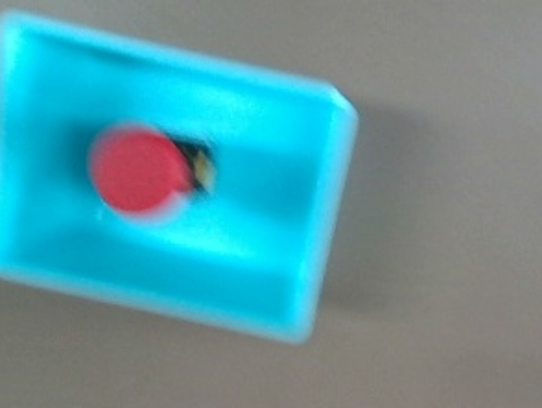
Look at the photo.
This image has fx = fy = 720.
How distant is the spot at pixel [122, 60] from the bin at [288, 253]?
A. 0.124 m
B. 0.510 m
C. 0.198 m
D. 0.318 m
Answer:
A
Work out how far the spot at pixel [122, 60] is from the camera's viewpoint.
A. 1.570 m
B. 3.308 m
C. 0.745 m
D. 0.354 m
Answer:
D
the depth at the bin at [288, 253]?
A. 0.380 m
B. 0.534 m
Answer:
A
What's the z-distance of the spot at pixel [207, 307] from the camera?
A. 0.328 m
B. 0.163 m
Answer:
A
